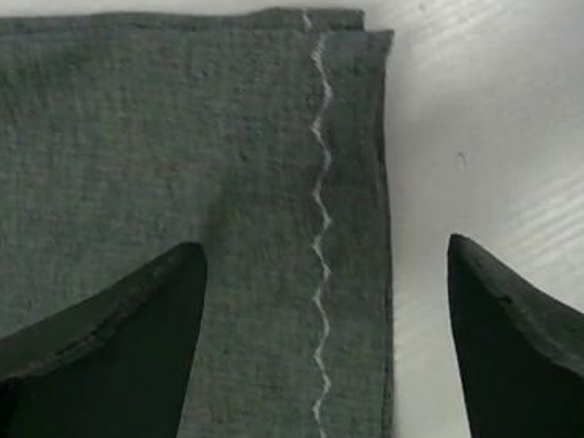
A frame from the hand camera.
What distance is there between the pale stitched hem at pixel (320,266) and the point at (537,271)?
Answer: Straight line: 8.0 cm.
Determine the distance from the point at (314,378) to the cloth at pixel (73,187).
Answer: Estimated: 11.8 cm.
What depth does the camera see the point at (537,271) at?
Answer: 22.6 cm or so.
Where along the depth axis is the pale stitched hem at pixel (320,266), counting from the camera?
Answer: Maybe 23.6 cm.
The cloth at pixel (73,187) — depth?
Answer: Looks like 24.4 cm.
